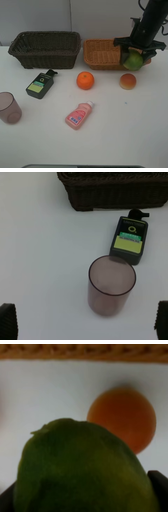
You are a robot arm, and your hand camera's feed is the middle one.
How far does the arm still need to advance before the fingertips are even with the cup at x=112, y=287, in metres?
0.230 m along the approach axis.
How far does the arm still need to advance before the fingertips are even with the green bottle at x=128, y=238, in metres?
0.313 m along the approach axis.
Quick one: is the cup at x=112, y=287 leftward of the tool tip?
Nope
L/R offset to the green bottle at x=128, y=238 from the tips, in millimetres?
97 mm right or so.
